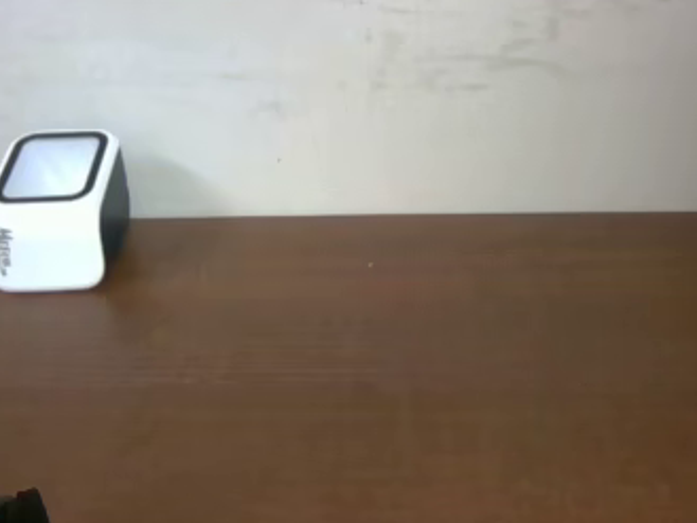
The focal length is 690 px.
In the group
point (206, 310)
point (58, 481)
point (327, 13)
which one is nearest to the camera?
point (58, 481)

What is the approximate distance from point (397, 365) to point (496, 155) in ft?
0.86

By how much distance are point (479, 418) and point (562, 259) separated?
0.21 m

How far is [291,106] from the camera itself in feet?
1.95

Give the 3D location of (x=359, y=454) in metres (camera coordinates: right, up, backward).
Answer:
(0.006, -0.100, -0.352)

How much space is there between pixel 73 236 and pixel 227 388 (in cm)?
18.7

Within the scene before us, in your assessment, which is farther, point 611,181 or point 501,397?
point 611,181

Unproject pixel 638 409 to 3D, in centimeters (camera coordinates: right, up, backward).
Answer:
(16.3, -8.3, -37.5)

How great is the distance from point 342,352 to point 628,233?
292 mm

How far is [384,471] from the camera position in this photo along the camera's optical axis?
340mm

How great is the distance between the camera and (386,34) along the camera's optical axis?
0.56 metres

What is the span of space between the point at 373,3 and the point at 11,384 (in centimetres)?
38.3

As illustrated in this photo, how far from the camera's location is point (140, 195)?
0.64 meters

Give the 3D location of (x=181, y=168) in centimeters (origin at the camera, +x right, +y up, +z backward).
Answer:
(-14.9, 8.3, -62.4)

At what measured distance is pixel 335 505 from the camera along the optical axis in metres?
0.32

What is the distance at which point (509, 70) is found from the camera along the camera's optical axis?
0.57 meters

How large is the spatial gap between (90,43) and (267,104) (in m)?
0.15

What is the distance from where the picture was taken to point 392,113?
23.33 inches

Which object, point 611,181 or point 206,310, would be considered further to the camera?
point 611,181

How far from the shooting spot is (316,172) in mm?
620

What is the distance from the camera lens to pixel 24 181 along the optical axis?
53.0 cm

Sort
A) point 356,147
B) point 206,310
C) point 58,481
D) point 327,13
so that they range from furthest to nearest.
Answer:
point 356,147
point 327,13
point 206,310
point 58,481
